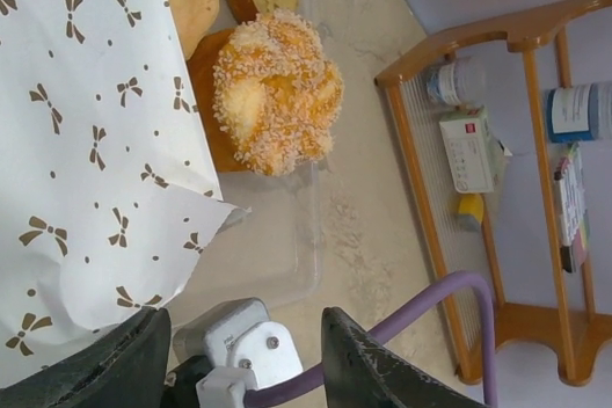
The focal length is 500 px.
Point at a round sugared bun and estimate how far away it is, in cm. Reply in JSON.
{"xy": [277, 96], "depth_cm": 35.8}
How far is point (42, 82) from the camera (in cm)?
17.0
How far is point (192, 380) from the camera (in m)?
0.204
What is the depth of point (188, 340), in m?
0.207
